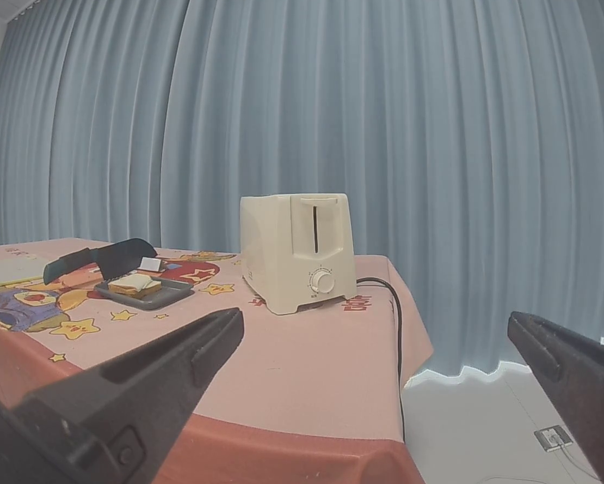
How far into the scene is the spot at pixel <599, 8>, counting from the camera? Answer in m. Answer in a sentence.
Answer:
From the lens, the spot at pixel <599, 8> is about 0.630 meters away.
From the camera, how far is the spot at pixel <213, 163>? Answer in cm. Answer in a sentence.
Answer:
The spot at pixel <213, 163> appears at a camera distance of 138.2 centimeters.
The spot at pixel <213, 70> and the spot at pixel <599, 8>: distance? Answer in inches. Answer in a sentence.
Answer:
The vector from the spot at pixel <213, 70> to the spot at pixel <599, 8> has a length of 85.8 inches.
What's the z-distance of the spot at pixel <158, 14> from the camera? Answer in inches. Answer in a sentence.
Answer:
The spot at pixel <158, 14> is at a depth of 53.3 inches.
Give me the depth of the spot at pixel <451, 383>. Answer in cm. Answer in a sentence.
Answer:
The distance from the camera to the spot at pixel <451, 383> is 122.4 centimeters.
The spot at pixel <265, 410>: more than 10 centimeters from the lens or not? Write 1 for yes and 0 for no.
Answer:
1
